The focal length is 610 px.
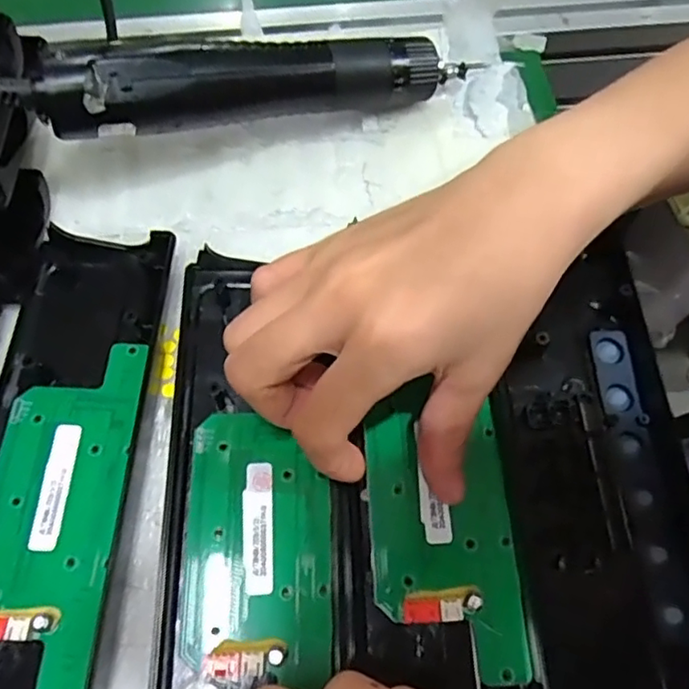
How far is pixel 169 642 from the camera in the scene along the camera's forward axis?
0.218 metres

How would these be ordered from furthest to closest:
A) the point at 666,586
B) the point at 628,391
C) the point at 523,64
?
the point at 523,64 → the point at 628,391 → the point at 666,586

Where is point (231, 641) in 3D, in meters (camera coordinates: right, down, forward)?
(-0.040, 0.105, 0.215)

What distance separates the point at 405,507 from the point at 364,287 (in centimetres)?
9.6

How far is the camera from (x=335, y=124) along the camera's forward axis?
1.097 feet

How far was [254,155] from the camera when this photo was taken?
325 mm

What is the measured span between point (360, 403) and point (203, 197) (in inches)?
6.74

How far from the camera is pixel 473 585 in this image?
22.7 cm

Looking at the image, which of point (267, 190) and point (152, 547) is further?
point (267, 190)

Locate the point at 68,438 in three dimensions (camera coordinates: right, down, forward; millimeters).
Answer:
(-113, 39, 248)

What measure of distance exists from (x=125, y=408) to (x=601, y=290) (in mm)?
219

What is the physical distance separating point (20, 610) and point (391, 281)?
0.177 meters

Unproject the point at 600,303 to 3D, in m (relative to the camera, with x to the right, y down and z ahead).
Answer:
(0.122, -0.020, 0.289)

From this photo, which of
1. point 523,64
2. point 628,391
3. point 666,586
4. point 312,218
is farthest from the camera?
point 523,64

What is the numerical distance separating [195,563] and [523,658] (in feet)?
0.413

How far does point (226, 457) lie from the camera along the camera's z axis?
0.804ft

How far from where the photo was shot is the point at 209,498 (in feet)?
0.788

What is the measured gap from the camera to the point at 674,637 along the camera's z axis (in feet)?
0.742

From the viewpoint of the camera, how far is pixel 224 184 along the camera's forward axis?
0.318 m

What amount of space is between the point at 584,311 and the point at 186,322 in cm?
18.8

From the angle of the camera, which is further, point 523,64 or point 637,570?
point 523,64

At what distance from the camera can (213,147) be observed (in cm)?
32.4

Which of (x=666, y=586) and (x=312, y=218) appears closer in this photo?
(x=666, y=586)
